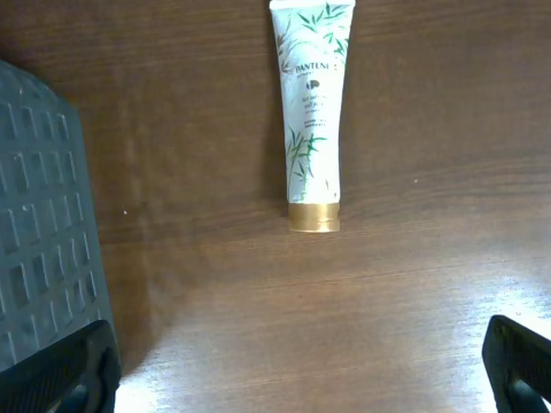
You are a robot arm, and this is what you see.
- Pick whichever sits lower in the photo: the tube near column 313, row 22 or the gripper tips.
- The gripper tips.
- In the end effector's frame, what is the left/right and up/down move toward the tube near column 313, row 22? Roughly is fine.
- Right 0.01 meters, up 0.07 meters.
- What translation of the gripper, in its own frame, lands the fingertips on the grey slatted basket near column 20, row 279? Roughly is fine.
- Left 0.19 meters, down 0.08 meters, forward 0.13 meters.
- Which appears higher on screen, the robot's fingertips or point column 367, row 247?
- Point column 367, row 247.
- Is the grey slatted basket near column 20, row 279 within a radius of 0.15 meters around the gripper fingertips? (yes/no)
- No.
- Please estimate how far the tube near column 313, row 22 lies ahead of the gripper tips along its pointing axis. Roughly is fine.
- 0.30 meters.
